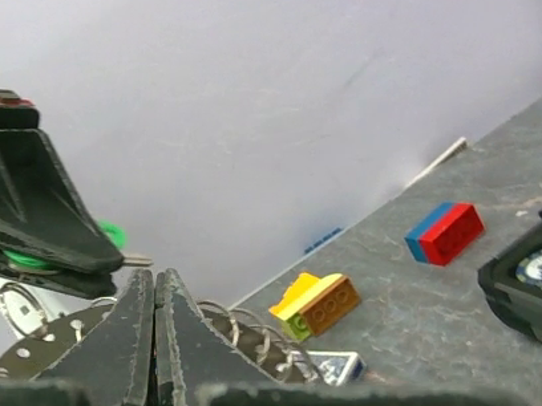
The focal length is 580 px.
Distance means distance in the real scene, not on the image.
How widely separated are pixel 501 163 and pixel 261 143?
0.949 ft

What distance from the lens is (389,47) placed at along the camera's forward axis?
833 mm

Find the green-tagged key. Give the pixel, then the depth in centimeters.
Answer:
(29, 262), 18.4 centimeters

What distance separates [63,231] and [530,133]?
687mm

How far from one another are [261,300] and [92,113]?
32.3 centimetres

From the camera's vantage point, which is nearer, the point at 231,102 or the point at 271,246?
the point at 231,102

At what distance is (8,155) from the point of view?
0.721ft

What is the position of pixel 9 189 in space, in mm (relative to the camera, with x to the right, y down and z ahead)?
(-97, -5, 200)

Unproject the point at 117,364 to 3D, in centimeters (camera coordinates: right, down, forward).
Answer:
(-2.2, 2.4, 8.1)

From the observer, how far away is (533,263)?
46.3 centimetres

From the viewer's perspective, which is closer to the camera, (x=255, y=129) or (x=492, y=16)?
(x=255, y=129)

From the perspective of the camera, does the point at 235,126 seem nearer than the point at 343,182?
Yes

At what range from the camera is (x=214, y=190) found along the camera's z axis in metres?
0.791

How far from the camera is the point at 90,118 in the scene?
71.7 centimetres

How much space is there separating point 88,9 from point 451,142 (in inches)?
21.43

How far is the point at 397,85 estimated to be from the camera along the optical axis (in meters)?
0.849

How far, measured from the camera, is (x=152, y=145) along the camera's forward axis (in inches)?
29.54

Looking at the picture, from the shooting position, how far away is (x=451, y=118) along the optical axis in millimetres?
887
